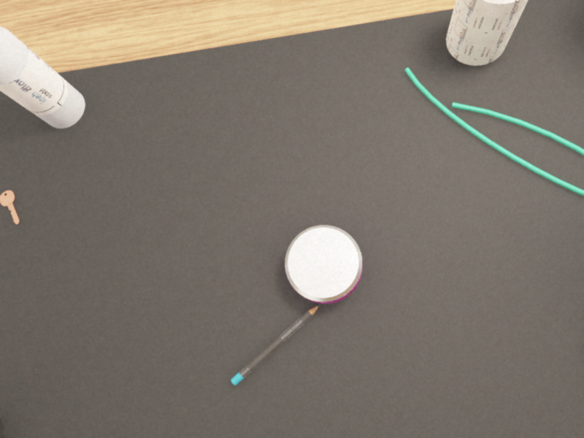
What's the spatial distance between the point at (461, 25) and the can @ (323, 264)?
Roughly 12.1 in.
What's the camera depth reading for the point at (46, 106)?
Roughly 23.4 in.
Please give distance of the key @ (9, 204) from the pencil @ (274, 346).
Roughly 15.8 in.
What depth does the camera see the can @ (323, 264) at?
Roughly 20.3 in.
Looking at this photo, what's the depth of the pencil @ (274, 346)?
Roughly 20.8 in.
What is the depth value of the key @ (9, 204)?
Roughly 24.7 in.
